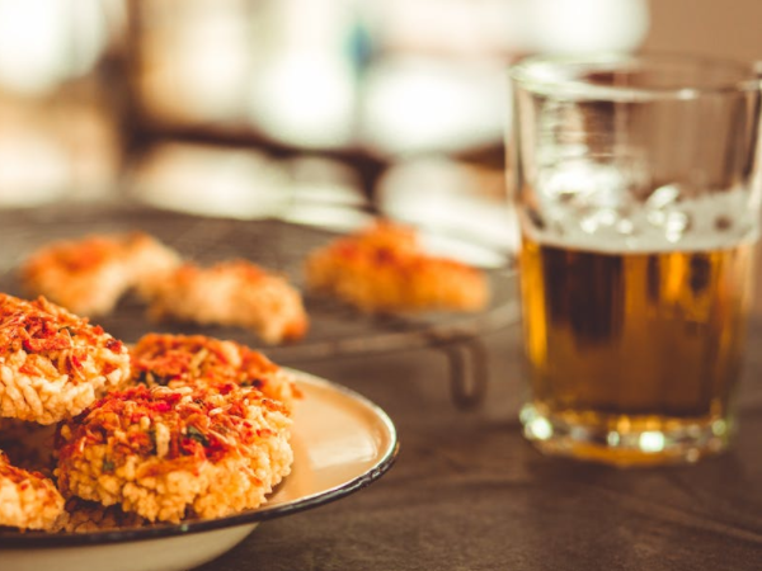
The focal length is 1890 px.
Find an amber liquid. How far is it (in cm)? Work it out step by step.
Pixel: (634, 335)
Edges: (525, 338), (743, 333)
Apparent span = √((743 - 525)² + (338 - 333)²) = 218 px
True span ≈ 6.7 cm
Depth = focal length × true span / apparent span = 1890 × 6.7 / 218 = 58.1 cm
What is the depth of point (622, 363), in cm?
57.6
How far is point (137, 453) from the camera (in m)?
0.45
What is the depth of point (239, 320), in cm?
72.5
